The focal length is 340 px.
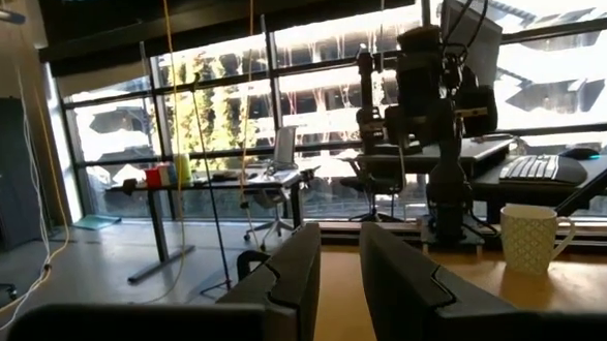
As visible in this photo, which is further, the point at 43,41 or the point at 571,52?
the point at 43,41

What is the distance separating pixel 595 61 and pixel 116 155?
15.686 ft

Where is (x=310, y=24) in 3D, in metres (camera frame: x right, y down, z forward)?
(0.067, -1.387, 3.199)

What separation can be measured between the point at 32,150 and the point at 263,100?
98.55 inches

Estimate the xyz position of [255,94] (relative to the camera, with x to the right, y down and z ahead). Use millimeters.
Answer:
(-489, -778, 3445)

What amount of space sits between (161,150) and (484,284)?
3707mm

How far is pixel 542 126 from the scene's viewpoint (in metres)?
2.938

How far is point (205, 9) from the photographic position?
10.502 ft

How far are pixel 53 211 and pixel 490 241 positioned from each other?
4.387 meters

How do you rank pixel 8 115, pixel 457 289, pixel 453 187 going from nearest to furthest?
pixel 457 289 → pixel 453 187 → pixel 8 115

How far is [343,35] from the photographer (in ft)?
10.434

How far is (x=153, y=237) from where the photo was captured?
11.368 feet

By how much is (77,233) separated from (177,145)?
1624mm

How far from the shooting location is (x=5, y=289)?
2.254 m

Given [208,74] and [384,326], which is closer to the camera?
[384,326]

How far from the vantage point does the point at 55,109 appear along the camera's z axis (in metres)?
3.784

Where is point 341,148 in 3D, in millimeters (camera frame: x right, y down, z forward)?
(380, -220, 3350)

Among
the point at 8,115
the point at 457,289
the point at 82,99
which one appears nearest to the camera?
the point at 457,289

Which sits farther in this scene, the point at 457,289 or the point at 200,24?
the point at 200,24

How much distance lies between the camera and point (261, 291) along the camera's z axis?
0.201ft

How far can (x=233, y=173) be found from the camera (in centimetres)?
232.6

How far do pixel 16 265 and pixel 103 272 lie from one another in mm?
961

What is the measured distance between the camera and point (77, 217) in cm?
391.2
